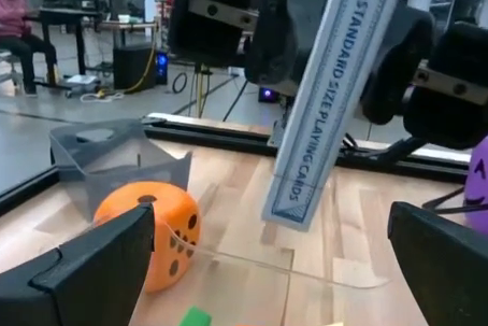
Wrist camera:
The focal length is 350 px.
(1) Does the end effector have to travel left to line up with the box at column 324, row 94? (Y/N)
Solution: N
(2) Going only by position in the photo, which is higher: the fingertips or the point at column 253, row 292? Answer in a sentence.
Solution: In the photo, the fingertips appear higher than the point at column 253, row 292.
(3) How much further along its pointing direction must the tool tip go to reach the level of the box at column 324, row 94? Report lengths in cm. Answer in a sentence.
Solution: The fingertips would draw level with the box at column 324, row 94 after a forward move of 1.8 centimetres.
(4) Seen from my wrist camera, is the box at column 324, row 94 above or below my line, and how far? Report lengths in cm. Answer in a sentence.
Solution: Measured in the wrist cam image, the box at column 324, row 94's vertical distance from the end effector's aim line is 3.6 centimetres up.
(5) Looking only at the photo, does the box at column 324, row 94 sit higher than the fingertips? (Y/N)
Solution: Y.
